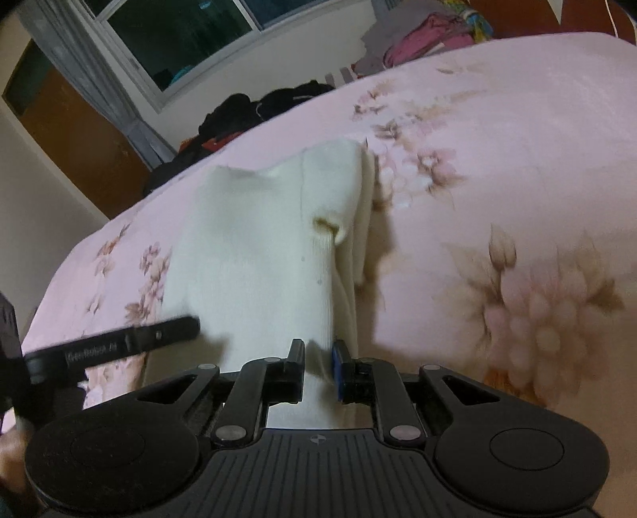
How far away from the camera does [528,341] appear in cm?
12.7

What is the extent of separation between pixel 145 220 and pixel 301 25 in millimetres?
1640

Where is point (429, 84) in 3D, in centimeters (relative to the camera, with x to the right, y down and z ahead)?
(15.8, -26.6, 33.0)

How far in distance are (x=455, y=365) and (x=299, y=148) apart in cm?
32.7

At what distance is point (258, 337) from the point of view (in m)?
0.164

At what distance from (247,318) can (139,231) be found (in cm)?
44.0

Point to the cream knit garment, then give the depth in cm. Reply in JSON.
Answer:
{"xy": [259, 255], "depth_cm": 19.5}

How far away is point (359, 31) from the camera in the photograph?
4.366 ft

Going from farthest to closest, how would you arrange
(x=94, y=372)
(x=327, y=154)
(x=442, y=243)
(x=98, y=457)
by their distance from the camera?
(x=94, y=372) → (x=327, y=154) → (x=442, y=243) → (x=98, y=457)

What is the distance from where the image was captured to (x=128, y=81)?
4.727ft

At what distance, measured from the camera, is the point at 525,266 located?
0.150 m

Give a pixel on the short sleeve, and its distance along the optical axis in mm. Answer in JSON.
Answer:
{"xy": [328, 207], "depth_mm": 187}

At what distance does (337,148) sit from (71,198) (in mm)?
3003

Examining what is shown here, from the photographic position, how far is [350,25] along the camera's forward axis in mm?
1309

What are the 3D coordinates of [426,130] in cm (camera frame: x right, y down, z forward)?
(11.6, -15.3, 27.2)

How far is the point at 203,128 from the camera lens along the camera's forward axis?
1.384 meters

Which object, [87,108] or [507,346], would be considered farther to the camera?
[87,108]

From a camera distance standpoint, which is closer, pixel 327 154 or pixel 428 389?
pixel 428 389

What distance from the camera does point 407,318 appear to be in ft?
0.560
